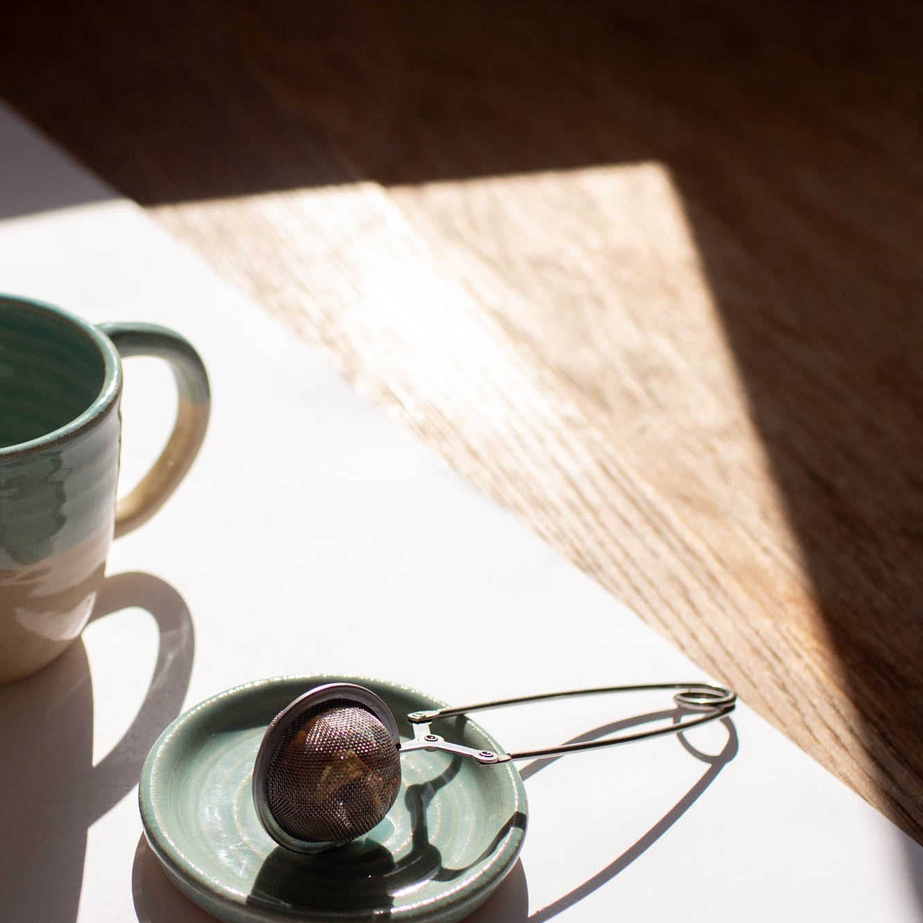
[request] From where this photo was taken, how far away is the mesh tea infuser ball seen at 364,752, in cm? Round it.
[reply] 56 cm.
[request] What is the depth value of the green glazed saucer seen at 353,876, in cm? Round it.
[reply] 56 cm.
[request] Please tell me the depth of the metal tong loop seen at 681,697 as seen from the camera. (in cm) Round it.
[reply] 62 cm.
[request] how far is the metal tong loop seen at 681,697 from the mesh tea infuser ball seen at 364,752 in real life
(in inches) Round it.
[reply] 4 in.
